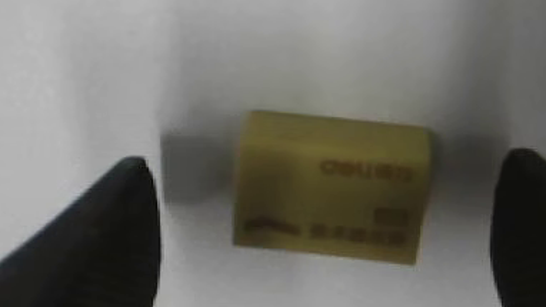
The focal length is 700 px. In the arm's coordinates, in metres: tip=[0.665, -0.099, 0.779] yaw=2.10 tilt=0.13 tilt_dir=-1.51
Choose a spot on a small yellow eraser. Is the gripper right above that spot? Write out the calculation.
Small yellow eraser: pixel (333, 186)
Where the gripper would land: (327, 209)
Gap right in the picture ≈ 0.002 m
Gap up in the picture ≈ 0.007 m
Picture right, in the arm's axes = (cos(yaw), sin(yaw)) = (cos(2.10), sin(2.10)) = (-0.505, 0.863)
Picture up, in the arm's axes = (-sin(yaw), cos(yaw)) = (-0.863, -0.505)
Move = gap right × picture right + gap up × picture up = 0.002 × (-0.505, 0.863) + 0.007 × (-0.863, -0.505) = (-0.007, -0.002) m
Target = tip + move = (0.665, -0.099) + (-0.007, -0.002) = (0.658, -0.101) m
Distance to move = √((-0.007)² + (-0.002)²) = 0.007 m
Lined up (within 0.02 m)? 0.007 < 0.02, so yes
